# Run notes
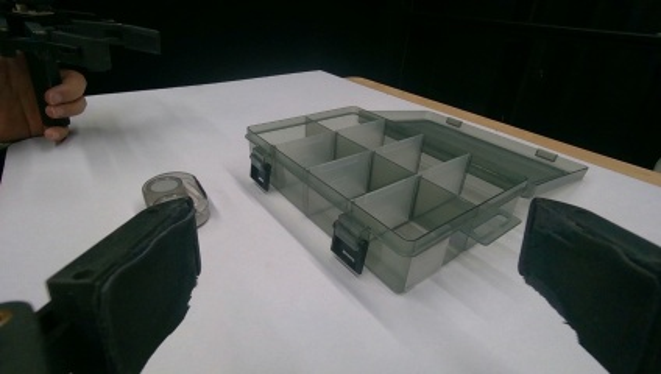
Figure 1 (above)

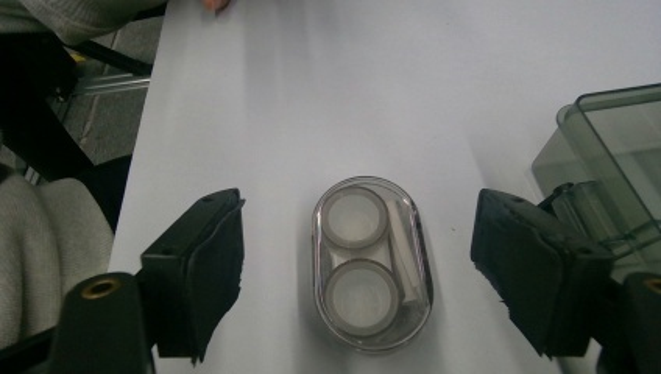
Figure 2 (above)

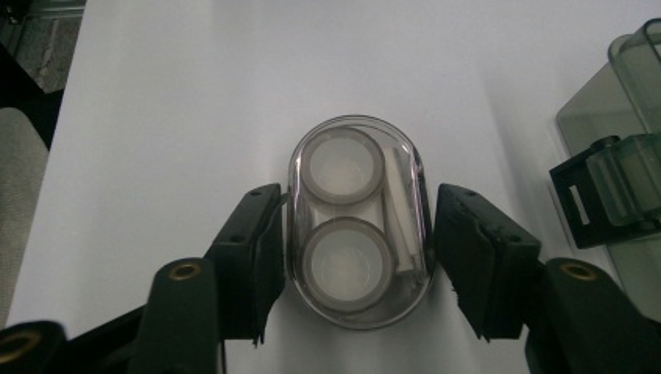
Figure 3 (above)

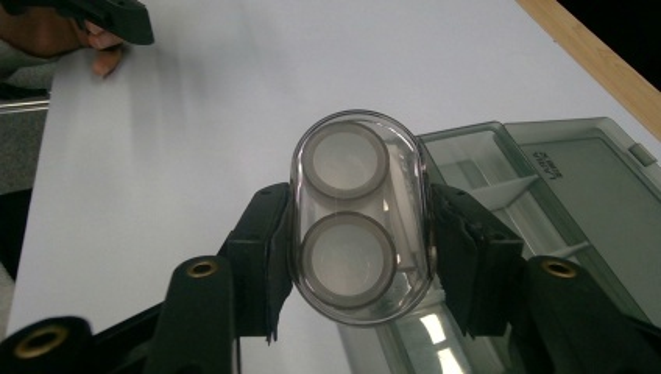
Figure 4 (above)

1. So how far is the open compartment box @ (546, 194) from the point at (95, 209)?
Taking depth into account, the open compartment box @ (546, 194) and the point at (95, 209) are 29.1 centimetres apart.
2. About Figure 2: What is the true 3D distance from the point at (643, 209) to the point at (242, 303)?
The distance separating the point at (643, 209) and the point at (242, 303) is roughly 13.4 centimetres.
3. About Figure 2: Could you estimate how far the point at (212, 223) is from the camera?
The camera is separated from the point at (212, 223) by 7.6 centimetres.
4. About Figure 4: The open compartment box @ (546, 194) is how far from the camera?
The photo places the open compartment box @ (546, 194) at a depth of 21.6 centimetres.
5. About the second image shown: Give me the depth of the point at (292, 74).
From where the picture was taken, the point at (292, 74) is about 19.3 centimetres away.
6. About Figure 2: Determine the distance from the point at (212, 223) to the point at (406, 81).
The straight-line distance between the point at (212, 223) and the point at (406, 81) is 14.1 centimetres.
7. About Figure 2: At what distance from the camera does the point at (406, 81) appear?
The distance from the camera to the point at (406, 81) comes out to 18.2 centimetres.
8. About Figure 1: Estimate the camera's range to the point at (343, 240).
In camera coordinates, the point at (343, 240) has a depth of 20.8 centimetres.
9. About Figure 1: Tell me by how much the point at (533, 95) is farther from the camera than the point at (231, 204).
With the point at (231, 204) set to zero depth, the point at (533, 95) sits at 110.2 centimetres.
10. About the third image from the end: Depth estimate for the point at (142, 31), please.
The range from the camera to the point at (142, 31) is 132.3 centimetres.
